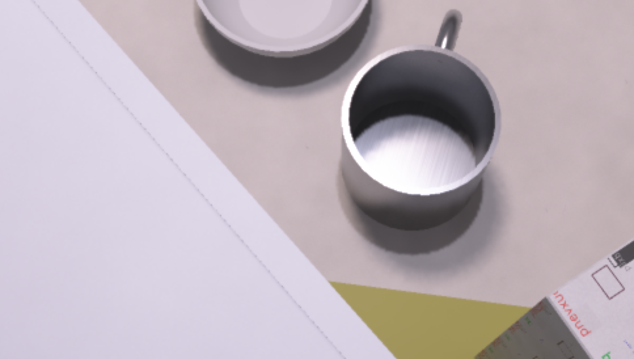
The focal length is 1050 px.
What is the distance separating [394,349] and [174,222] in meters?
0.343

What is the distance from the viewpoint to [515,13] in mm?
630

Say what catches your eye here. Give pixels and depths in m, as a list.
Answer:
- mug [418, 132]: 0.606 m

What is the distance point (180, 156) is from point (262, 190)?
0.346 metres

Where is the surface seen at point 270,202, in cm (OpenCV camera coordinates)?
(-2.7, 1.3, 60.0)

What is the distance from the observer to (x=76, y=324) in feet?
0.808

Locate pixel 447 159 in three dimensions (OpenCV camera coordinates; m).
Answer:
(0.074, -0.012, 0.602)

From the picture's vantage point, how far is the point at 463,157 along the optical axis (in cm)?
60.2

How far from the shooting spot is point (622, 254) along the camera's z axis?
384 mm

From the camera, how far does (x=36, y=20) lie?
267 mm

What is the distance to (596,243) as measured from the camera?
591mm

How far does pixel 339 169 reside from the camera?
0.605 meters

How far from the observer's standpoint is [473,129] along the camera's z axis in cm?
58.9

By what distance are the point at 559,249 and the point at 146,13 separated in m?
0.281
